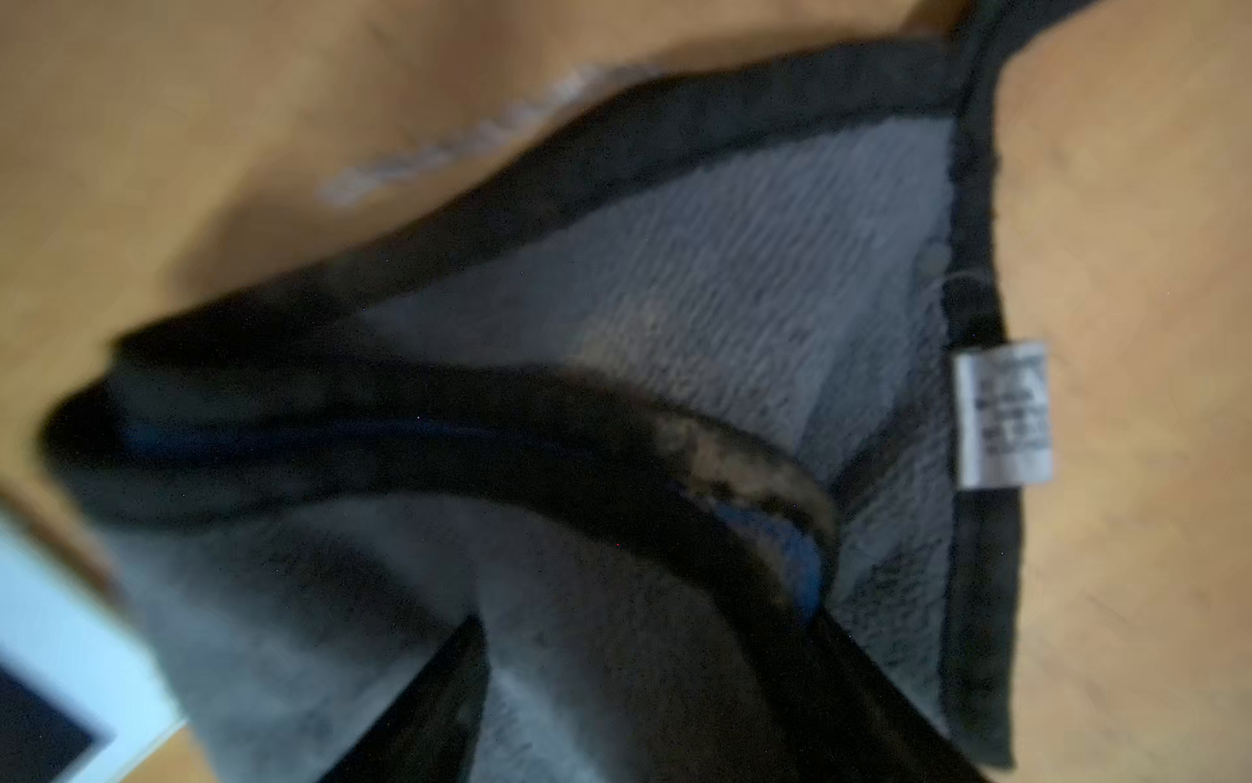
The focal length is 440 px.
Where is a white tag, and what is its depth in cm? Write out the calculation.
Pixel: (998, 376)
Opposite edges: (997, 347), (1006, 486)
Size in pixels = √((1006 - 997)² + (486 - 347)²) = 139 px
Real size ≈ 2.4 cm
Depth = focal length × real size / size in pixels = 440 × 2.4 / 139 = 7.6 cm
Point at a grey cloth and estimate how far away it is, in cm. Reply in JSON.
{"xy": [745, 291], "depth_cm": 7.8}
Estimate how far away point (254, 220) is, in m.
0.08
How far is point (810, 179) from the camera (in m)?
0.07
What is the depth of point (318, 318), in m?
0.08
